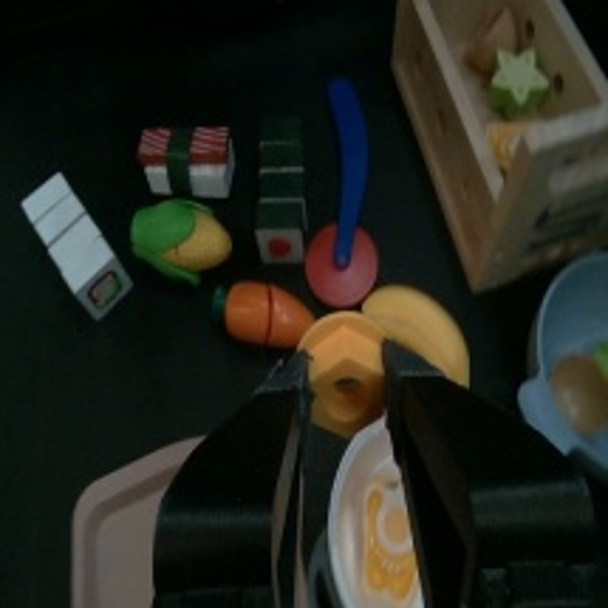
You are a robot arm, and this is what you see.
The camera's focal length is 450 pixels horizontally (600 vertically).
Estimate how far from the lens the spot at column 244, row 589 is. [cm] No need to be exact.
7 centimetres.

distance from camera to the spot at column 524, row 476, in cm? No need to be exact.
7 centimetres.

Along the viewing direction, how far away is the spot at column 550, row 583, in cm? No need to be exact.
7 centimetres.

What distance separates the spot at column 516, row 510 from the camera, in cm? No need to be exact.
7 centimetres.

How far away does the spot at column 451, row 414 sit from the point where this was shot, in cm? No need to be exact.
9 centimetres.

